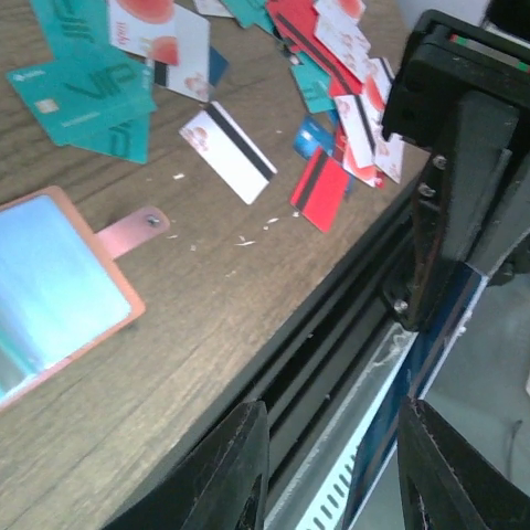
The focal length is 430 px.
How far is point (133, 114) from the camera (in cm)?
33.7
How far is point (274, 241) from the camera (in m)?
0.411
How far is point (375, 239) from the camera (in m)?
0.512
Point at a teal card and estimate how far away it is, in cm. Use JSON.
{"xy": [310, 77], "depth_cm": 48.2}
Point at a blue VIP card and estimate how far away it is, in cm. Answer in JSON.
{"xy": [313, 137], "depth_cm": 46.9}
